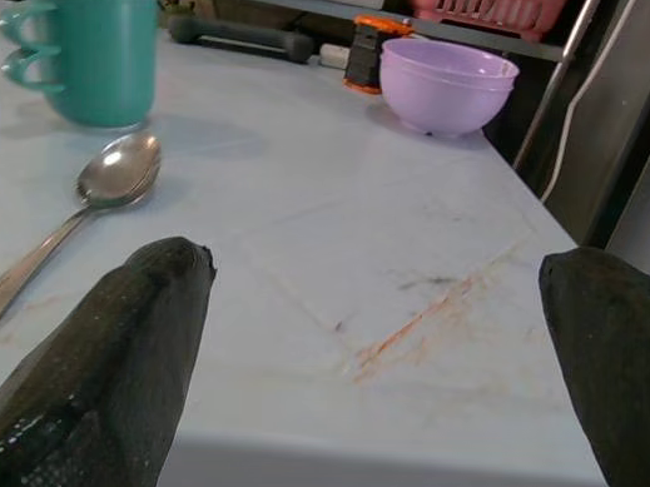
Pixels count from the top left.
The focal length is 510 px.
Q: What's nearer the camera in this picture, the point at [129, 289] or the point at [465, 234]?
A: point at [129, 289]
Q: Is the point at [589, 183] nearer to the camera than the point at [316, 344], or the other way round?
A: point at [316, 344]
Q: I wonder if the point at [613, 486] is further away from the camera than the point at [73, 11]. Return a boolean.
A: False
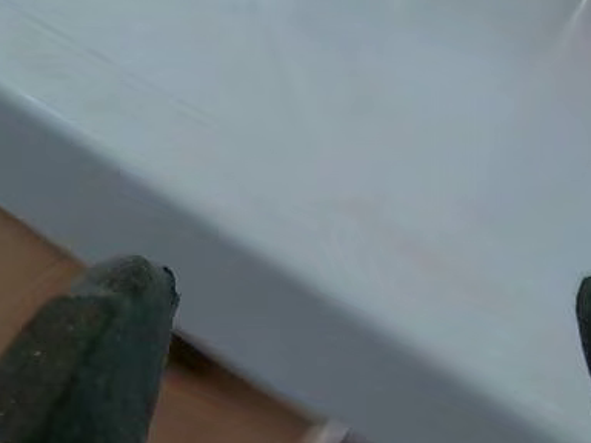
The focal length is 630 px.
Q: What's nearer the camera in this picture, the point at [193, 205] or the point at [134, 411]?
A: point at [134, 411]
Q: Is the point at [404, 323] nearer to the camera than the point at [146, 3], or the other way round?
A: point at [404, 323]
Q: I wonder if the point at [279, 83] is further away from the camera than the point at [96, 109]. Return a boolean.
A: True
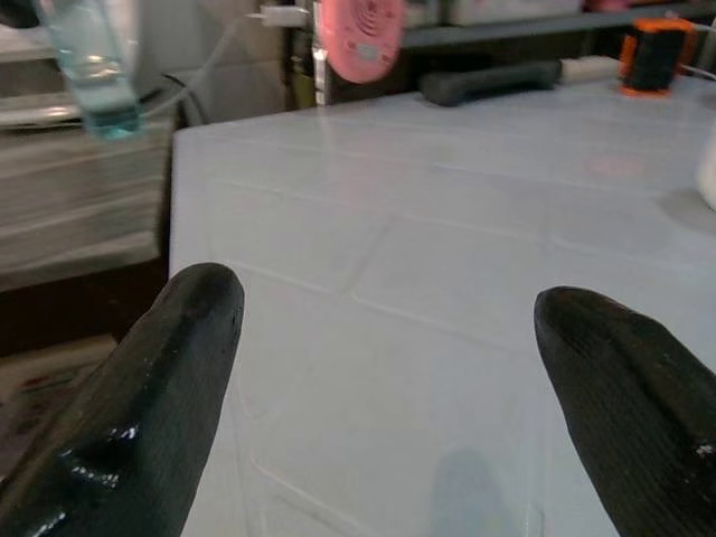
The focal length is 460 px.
Q: What's nearer the camera in this picture, the point at [448, 82] or the point at [103, 232]?
A: point at [103, 232]
Q: Is the point at [204, 420] nearer to the camera than the point at [116, 253], or the other way round?
A: point at [204, 420]
Q: I wonder if the point at [111, 110] is further away from the camera than the point at [404, 418]. Return a boolean.
A: True
